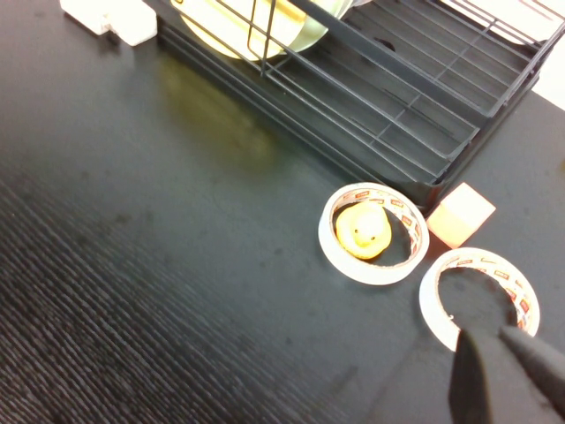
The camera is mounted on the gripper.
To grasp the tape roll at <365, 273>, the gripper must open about 91 millimetres.
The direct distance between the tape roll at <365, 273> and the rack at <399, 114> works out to 187 millimetres.
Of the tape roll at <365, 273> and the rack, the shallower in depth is the tape roll.
